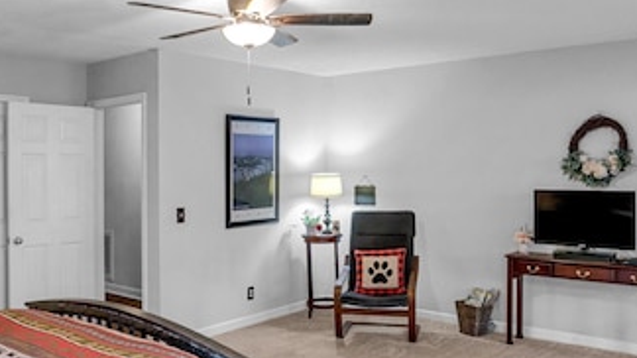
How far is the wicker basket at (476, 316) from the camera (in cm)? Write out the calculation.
Opposite edges: (457, 318), (492, 318)
Real span ≈ 28.9 cm
Apparent span = 492 − 457 = 35 px
Focal length ≈ 640 px
Depth = focal length × real span / apparent span = 640 × 28.9 / 35 = 528.5 cm
